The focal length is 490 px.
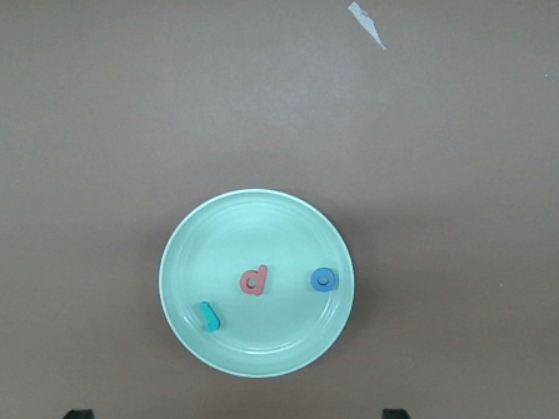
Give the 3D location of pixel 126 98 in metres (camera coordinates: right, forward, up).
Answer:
(-0.155, 0.495, 0.113)

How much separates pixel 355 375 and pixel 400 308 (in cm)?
8.9

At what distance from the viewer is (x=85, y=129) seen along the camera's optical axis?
0.499 metres

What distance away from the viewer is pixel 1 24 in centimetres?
49.2

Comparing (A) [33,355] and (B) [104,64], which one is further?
(A) [33,355]

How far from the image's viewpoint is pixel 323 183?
0.499 metres

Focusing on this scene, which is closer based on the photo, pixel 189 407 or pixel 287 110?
pixel 287 110

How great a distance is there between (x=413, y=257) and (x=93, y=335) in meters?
0.355

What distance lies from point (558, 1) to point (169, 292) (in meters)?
0.474

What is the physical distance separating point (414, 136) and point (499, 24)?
0.433 feet

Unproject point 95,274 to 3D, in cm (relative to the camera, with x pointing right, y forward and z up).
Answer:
(-19.8, 51.4, -7.0)

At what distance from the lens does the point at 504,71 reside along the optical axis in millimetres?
484

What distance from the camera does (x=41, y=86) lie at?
496mm

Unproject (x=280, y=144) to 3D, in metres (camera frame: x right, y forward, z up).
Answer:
(0.001, 0.496, 0.065)

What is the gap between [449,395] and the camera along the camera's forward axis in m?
0.517

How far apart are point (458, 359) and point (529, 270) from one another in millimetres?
119

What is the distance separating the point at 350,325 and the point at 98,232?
0.939ft

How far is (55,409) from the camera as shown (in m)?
0.530

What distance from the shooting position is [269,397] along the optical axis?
522 mm

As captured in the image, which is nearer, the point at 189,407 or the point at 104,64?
the point at 104,64

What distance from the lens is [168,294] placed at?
1.612ft
